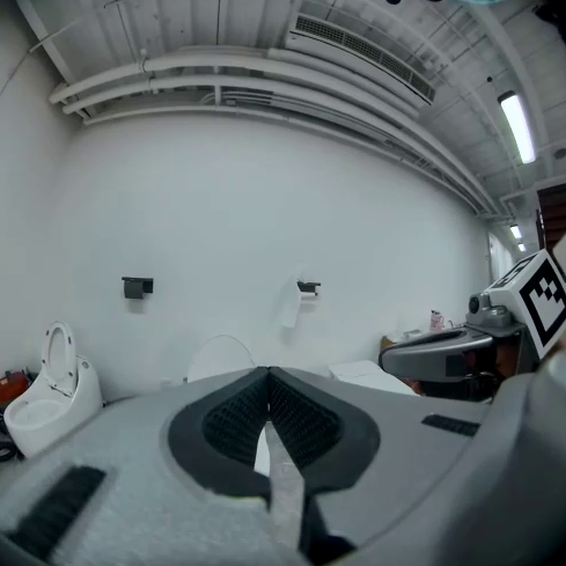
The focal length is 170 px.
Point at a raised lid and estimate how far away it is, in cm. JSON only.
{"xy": [220, 359], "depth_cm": 81.4}
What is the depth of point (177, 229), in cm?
108.0
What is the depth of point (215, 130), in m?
1.135
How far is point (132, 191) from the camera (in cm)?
100.6
